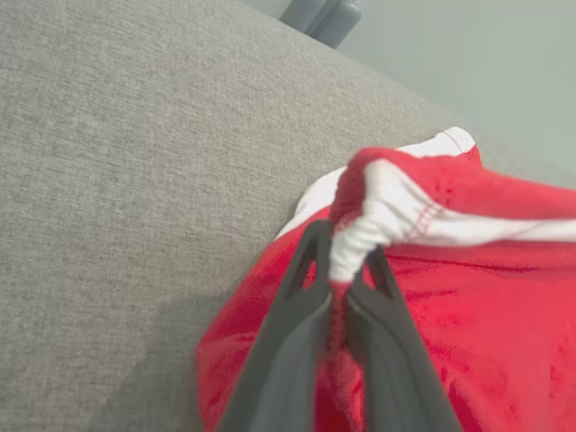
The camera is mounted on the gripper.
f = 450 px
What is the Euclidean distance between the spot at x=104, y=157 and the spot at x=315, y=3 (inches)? 20.4 inches
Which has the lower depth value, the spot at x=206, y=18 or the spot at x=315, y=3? The spot at x=206, y=18
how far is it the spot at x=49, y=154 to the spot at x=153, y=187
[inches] 1.4 inches
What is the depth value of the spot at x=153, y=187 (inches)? 6.9 inches
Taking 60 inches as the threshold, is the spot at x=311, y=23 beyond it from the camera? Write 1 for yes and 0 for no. 0
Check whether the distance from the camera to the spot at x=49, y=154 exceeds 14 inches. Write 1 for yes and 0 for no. 0
